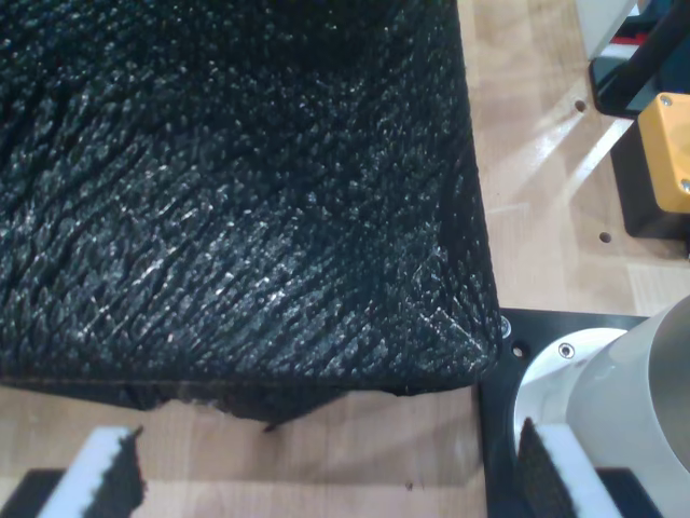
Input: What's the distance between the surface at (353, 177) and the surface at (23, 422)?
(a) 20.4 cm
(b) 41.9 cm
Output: (a) 20.4 cm
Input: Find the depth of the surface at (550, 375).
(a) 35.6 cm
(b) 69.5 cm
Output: (a) 35.6 cm
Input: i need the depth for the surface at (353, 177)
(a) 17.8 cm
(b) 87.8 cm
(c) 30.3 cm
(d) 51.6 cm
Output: (c) 30.3 cm
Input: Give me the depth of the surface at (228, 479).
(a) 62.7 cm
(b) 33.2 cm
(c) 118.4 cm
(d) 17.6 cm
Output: (b) 33.2 cm
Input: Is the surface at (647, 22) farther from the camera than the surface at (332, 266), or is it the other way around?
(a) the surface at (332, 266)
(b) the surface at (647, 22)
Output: (b) the surface at (647, 22)
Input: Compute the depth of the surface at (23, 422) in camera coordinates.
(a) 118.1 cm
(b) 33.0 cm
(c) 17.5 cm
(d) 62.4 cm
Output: (b) 33.0 cm
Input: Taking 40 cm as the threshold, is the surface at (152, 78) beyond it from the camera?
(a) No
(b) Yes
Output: (a) No
